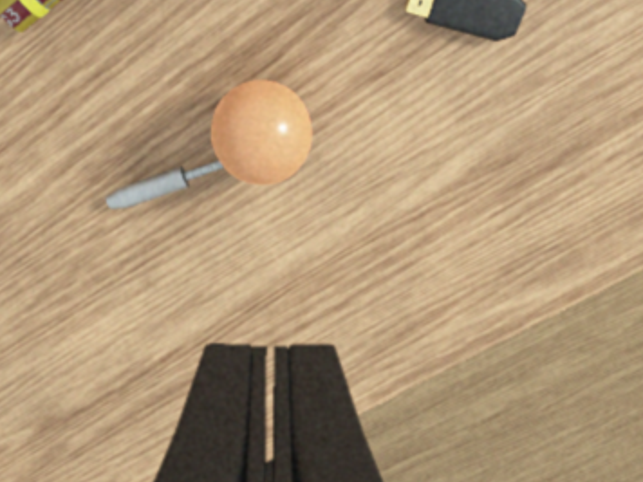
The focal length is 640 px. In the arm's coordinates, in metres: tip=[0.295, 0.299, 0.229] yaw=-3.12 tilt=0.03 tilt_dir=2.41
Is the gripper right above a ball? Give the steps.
Ball: at (260, 132)
Where the gripper would land: (261, 116)
Error right in the picture ≈ 0.000 m
Error up in the picture ≈ -0.005 m
Picture right, in the arm's axes = (cos(yaw), sin(yaw)) = (cos(-3.12), sin(-3.12)) = (-1.000, -0.022)
Picture up, in the arm's axes = (-sin(yaw), cos(yaw)) = (0.022, -1.000)
Move = error right * picture right + error up * picture up = 0.000 * (-1.000, -0.022) + (-0.005) * (0.022, -1.000) = (0.000, 0.005) m
Goal = tip + move = (0.295, 0.299) + (0.000, 0.005) = (0.295, 0.304) m
Length of the move = sqrt(0.000^2 + 0.005^2) = 0.005 m
Lined up (within 0.02 m)? 0.005 < 0.02, so yes
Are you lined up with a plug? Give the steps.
Plug: at (158, 186)
Where the gripper would land: (261, 116)
Error right in the picture ≈ -0.044 m
Error up in the picture ≈ -0.038 m
Picture right, in the arm's axes = (cos(yaw), sin(yaw)) = (cos(-3.12), sin(-3.12)) = (-1.000, -0.022)
Picture up, in the arm's axes = (-sin(yaw), cos(yaw)) = (0.022, -1.000)
Move = error right * picture right + error up * picture up = -0.044 * (-1.000, -0.022) + (-0.038) * (0.022, -1.000) = (0.043, 0.039) m
Goal = tip + move = (0.295, 0.299) + (0.043, 0.039) = (0.338, 0.338) m
Length of the move = sqrt(0.043^2 + 0.039^2) = 0.058 m
Lined up (within 0.02 m)? 0.058 >= 0.02, so no
